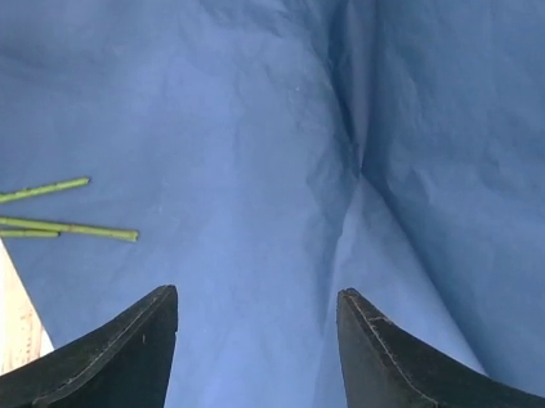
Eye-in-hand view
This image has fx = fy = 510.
Prompt: From this vantage point, how far off is pixel (159,300) (cm)?
Response: 12.9

Prompt: From this vantage point, how far off is pixel (208,305) (cm)?
Response: 36.6

Prompt: Is pixel (298,333) less than 53 centimetres out from the lens? Return a boolean.
Response: true

